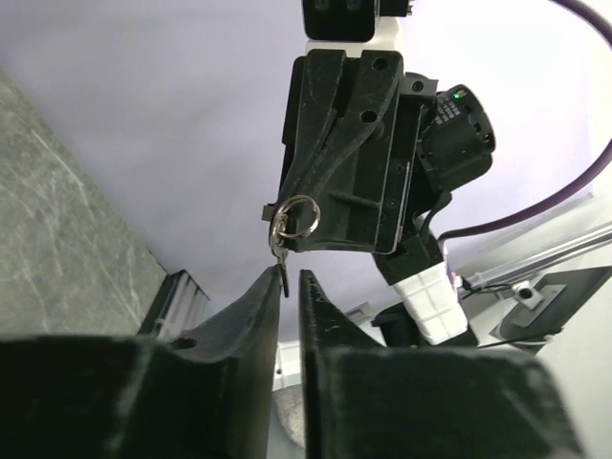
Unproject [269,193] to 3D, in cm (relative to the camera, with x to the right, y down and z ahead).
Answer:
(-6.7, -7.2, 70.2)

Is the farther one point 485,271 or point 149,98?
point 485,271

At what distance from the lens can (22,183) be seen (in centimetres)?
48.1

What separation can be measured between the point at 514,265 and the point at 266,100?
0.60 metres

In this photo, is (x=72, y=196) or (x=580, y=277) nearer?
(x=72, y=196)

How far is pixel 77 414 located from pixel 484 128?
0.931 feet

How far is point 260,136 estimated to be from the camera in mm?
651

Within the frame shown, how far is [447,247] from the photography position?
0.84m

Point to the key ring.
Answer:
[295, 218]

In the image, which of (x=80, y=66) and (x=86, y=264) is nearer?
(x=86, y=264)

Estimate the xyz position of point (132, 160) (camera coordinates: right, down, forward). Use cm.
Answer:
(-30.2, -12.6, 65.3)

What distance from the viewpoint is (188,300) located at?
2.404 feet

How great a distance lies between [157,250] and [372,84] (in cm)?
64.4

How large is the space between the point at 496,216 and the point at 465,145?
0.60m

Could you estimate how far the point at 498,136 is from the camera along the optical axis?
706mm

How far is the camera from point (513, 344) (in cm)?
70.0

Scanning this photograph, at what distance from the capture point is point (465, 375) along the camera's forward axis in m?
0.03

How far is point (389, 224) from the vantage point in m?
0.19
